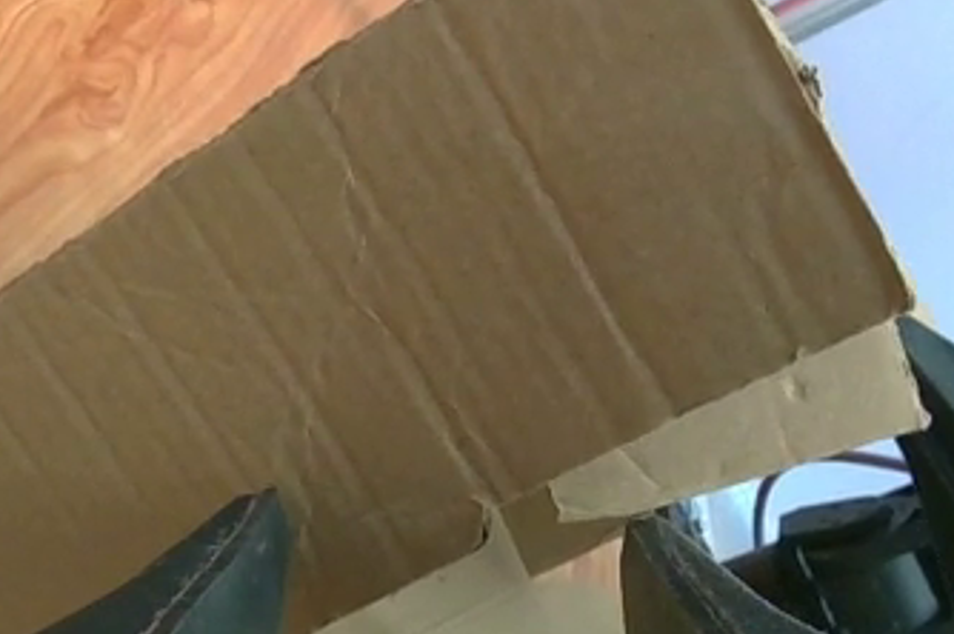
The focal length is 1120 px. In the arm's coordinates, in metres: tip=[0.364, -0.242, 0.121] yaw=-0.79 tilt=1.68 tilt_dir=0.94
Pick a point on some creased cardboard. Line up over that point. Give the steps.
Creased cardboard: pixel (546, 215)
Going straight down, the gripper lands at: (448, 520)
Gap right in the picture: about -0.026 m, after correcting for the viewing angle (in raw pixels, the point is right of the landing spot)
Gap up in the picture: about 0.012 m
Picture right, in the arm's axes = (cos(yaw), sin(yaw)) = (cos(-0.79), sin(-0.79)) = (0.704, -0.710)
Picture up, in the arm's axes = (-sin(yaw), cos(yaw)) = (0.710, 0.704)
Move = gap right * picture right + gap up * picture up = -0.026 * (0.704, -0.710) + 0.012 * (0.710, 0.704) = (-0.010, 0.027) m
New position = tip + move = (0.364, -0.242) + (-0.010, 0.027) = (0.354, -0.215) m
Length of the move = sqrt((-0.010)^2 + 0.027^2) = 0.029 m
Lined up before moving (within 0.02 m)? 0.029 >= 0.02, so no
